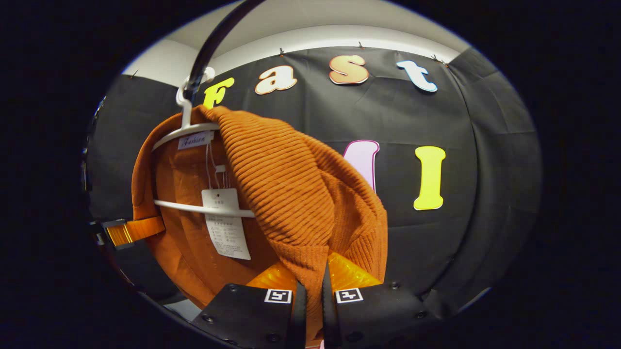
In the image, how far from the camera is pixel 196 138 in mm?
110

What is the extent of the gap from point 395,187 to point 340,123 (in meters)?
0.35

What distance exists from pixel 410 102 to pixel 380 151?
0.33 meters

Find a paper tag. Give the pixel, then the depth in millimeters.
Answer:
(225, 228), 121 millimeters

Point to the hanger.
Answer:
(187, 127)

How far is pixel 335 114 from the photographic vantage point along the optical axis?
56.8cm

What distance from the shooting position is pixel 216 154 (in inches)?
4.46

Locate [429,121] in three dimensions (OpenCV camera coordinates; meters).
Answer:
(0.512, -0.282, 0.480)

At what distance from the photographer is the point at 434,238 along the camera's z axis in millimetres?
459

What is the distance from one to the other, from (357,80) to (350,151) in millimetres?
398

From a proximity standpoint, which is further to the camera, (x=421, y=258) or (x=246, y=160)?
(x=421, y=258)

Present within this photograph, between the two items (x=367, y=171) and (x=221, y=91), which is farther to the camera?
(x=221, y=91)

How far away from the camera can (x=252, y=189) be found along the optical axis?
0.08m

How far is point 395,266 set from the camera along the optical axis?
1.605ft

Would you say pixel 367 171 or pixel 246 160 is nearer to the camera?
pixel 246 160

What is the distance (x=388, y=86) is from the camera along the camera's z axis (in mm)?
517

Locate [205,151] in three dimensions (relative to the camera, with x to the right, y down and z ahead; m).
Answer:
(-0.094, -0.027, 0.113)

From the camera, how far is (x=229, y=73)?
0.68m
